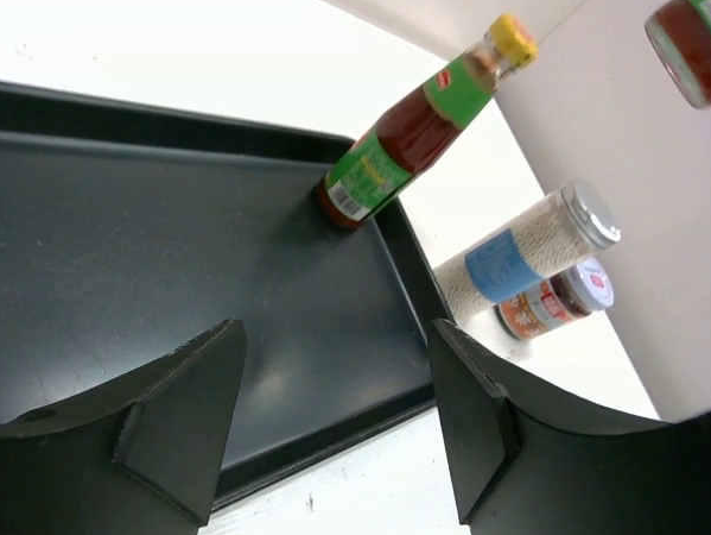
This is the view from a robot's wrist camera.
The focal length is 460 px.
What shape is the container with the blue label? It is a tall cylinder.
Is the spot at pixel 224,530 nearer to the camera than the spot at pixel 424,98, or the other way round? spot at pixel 224,530
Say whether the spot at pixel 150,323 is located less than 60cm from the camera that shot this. yes
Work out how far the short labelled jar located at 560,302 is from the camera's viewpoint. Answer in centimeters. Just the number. 43.1
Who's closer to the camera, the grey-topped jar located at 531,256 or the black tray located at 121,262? black tray
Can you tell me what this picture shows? A gripper's two dark fingers reach over a dark tray with a sauce bottle standing in it, while jars stand beside the tray on a white surface.
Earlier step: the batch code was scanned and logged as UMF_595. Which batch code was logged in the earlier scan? The batch code logged was UMF_595.
